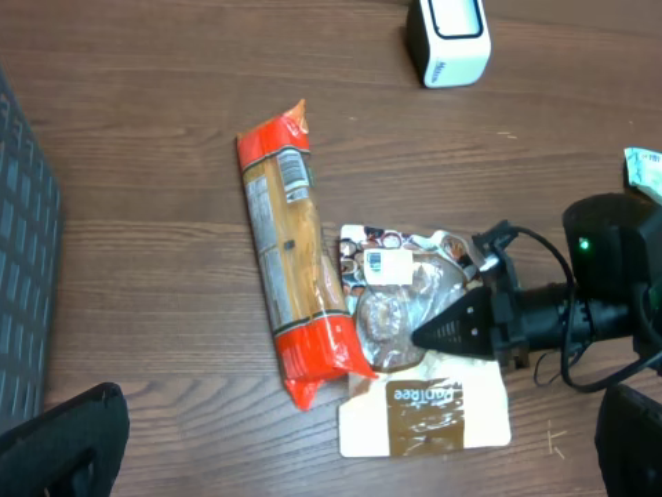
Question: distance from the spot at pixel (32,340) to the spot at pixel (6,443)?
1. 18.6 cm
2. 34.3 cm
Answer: 2

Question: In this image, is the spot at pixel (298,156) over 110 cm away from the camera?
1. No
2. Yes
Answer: 1

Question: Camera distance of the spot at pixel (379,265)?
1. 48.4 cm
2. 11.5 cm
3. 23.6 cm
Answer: 1

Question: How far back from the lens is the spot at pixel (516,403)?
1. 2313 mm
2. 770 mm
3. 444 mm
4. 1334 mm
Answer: 3

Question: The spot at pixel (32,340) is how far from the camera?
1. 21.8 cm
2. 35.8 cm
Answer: 2

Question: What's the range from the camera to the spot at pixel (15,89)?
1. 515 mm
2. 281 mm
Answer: 1

